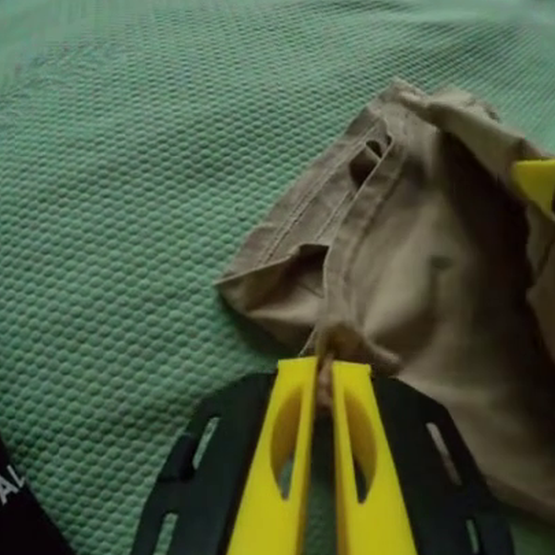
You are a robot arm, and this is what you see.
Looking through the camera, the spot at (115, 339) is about 23 cm away.
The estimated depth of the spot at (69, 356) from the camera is 22 cm.
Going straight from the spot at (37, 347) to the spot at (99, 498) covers 10 cm.
